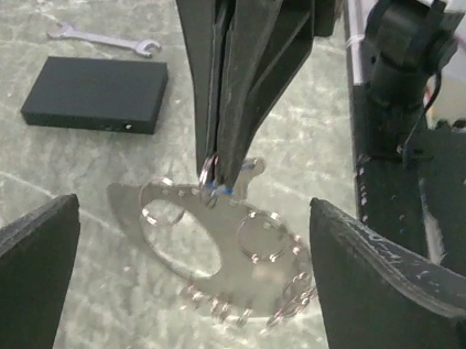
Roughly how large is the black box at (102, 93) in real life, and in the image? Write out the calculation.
Physical size ≈ 16.3 cm
Edges: (32, 89), (162, 98)
Apparent size = sqrt((162 - 32)^2 + (98 - 89)^2) = 130 px
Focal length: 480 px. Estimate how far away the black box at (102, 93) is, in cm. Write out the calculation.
Distance from the camera = focal length * physical size / apparent size = 480 * 16.3 / 130 = 60.2 cm
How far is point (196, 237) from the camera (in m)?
0.479
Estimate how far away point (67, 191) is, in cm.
51.9
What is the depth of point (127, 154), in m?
0.546
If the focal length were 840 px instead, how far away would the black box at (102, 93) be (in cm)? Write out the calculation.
Distance from the camera = focal length * physical size / apparent size = 840 * 16.3 / 130 = 105.3 cm
